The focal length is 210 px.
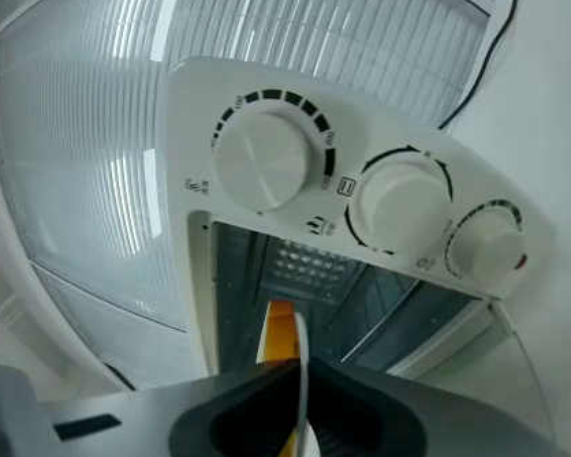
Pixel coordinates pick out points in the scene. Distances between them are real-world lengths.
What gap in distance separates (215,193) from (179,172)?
2.1 cm

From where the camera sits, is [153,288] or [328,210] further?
[153,288]

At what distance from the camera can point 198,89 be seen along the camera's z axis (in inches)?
3.04

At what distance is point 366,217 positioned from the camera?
8.4 cm

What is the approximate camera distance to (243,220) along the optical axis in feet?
0.347

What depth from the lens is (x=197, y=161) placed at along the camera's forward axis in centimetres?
9.3

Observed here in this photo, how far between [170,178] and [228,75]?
0.055m

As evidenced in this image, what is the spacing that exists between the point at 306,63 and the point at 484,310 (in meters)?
0.408

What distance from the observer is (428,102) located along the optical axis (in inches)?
11.56

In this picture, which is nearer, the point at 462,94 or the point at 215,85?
the point at 215,85

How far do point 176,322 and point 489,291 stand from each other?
83.1 cm

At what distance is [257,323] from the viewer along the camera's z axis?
0.386 metres

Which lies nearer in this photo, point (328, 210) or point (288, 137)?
point (288, 137)

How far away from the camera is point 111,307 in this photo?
0.703 m

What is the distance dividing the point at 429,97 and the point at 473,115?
0.315 ft

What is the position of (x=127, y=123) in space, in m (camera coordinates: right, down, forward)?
(-0.334, -0.231, 0.369)

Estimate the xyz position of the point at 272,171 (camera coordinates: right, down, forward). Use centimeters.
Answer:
(-0.5, -2.1, 7.5)

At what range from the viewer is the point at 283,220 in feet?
0.333

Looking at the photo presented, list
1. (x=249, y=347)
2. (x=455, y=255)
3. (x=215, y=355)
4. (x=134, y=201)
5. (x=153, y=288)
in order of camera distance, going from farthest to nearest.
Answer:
(x=153, y=288) → (x=134, y=201) → (x=249, y=347) → (x=215, y=355) → (x=455, y=255)

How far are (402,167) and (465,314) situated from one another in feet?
0.523

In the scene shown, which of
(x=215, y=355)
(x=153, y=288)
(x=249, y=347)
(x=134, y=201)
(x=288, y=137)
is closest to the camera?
(x=288, y=137)

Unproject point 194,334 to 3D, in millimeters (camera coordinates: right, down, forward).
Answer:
(-89, 100, 175)

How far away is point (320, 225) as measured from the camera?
0.100 metres
